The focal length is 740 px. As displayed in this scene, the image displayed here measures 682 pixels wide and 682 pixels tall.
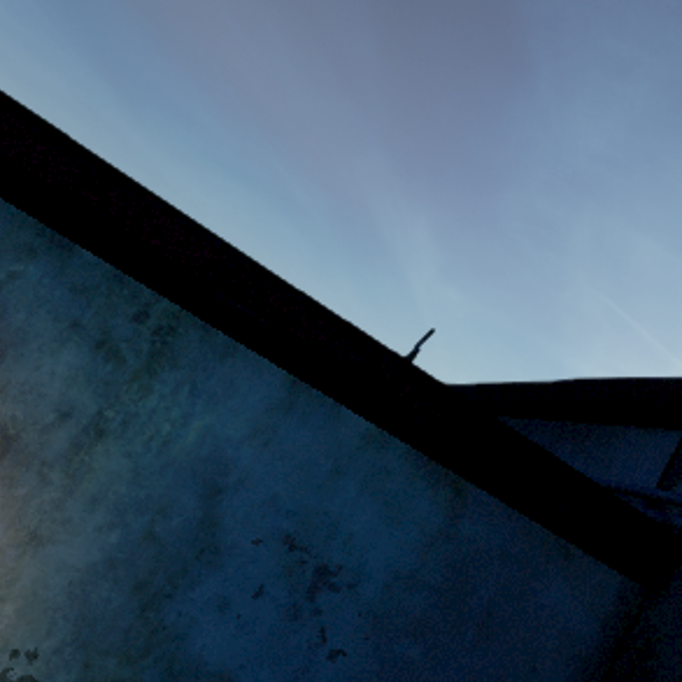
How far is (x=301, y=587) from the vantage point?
270 cm

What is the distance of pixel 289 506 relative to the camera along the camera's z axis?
2.72 metres

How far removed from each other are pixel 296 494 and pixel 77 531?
0.73 metres

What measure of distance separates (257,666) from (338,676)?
0.31 m

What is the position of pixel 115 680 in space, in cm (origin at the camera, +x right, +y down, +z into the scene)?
(-76, 117, 255)

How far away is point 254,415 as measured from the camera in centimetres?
271

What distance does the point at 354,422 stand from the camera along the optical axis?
2790 millimetres

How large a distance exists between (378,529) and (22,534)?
1194 mm

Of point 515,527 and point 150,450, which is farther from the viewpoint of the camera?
point 515,527

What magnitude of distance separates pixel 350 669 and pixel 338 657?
0.07m

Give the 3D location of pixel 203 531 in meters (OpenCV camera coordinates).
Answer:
(-0.47, 0.69, 2.65)

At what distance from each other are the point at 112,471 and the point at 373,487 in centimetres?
91

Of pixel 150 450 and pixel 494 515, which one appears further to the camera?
pixel 494 515

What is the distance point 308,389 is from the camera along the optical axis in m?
2.76

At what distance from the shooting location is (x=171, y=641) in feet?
8.52

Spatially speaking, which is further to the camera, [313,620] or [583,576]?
[583,576]

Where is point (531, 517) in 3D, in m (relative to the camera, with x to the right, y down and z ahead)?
(0.77, 0.72, 2.86)

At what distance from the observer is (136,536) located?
8.54 ft

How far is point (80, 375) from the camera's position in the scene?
8.55ft

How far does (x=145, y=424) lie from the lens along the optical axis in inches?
104

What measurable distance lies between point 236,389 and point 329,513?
56 centimetres
